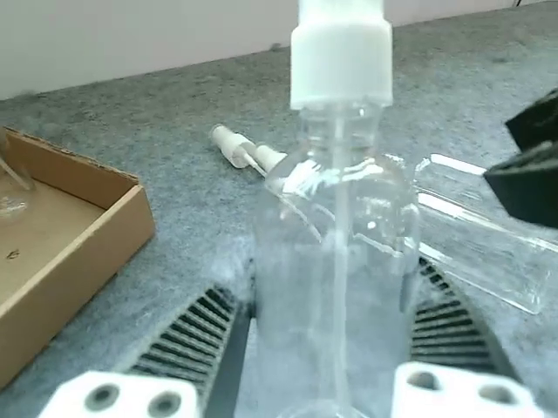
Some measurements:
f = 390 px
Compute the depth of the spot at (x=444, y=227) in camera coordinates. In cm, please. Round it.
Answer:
26 centimetres
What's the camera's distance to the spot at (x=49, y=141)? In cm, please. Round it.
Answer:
34 centimetres
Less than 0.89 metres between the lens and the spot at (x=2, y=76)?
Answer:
Yep
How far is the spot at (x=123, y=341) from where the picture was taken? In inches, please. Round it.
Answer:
8 inches
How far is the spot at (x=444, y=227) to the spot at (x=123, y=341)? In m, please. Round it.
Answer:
0.21 metres
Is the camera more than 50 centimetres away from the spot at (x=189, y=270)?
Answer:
Nope
